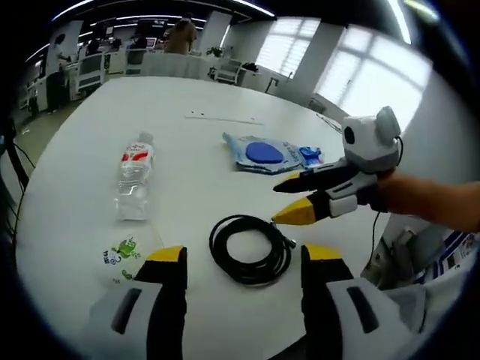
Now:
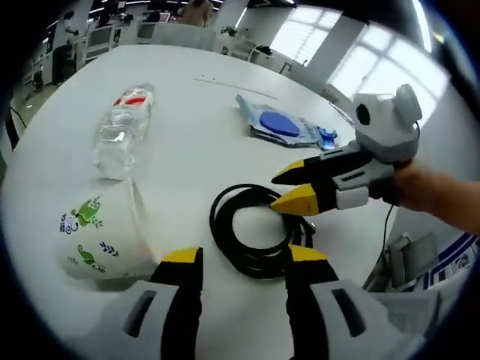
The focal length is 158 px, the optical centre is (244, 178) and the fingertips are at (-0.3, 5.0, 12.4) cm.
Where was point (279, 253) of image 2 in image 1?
[265, 264]
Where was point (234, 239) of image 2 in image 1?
[229, 257]
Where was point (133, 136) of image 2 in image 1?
[143, 186]
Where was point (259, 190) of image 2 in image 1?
[248, 218]
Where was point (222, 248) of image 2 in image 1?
[221, 265]
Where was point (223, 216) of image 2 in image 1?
[220, 241]
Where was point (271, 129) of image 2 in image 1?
[255, 160]
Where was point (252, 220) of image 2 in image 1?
[243, 241]
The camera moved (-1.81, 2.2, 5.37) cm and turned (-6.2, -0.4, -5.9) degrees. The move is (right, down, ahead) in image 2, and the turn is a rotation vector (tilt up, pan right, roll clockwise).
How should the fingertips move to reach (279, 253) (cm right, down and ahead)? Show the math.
Match in image 1: (265, 264)
Lens distortion: large, but it has little effect on this depth
Without the rotation = (265, 264) rotated by (6.2, 0.4, 5.9) degrees = (257, 245)
Parallax in x = 257 - 279 = -22 px
Pixels from centre = 257 - 244 = 13 px
Depth = (focal length * move right - pixels from centre * move ahead) / parallax = (158 * (-1.81) - 13 * 5.37) / (-22) = (-285.98 - 69.81) / (-22) = -355.79 / (-22) = 16.2 cm
Right of the camera ≈ 4.0 cm
Down from the camera ≈ 8.5 cm
Offset = (right, down, depth) - fingertips = (4.0, 8.5, 16.2) - (-0.3, 5.0, 12.4) = (4.3, 3.5, 3.8) cm
Between the fingers? no
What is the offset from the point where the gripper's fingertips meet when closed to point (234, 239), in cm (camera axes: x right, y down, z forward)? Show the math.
Match in image 1: (229, 257)
Lens distortion: too large to triangulate
Depth ≈ 14.6 cm
Right of the camera ≈ -1.0 cm
Down from the camera ≈ 6.0 cm
Offset = (right, down, depth) - fingertips = (-1.0, 6.0, 14.6) - (-0.3, 5.0, 12.4) = (-0.7, 1.0, 2.2) cm
Between the fingers? no
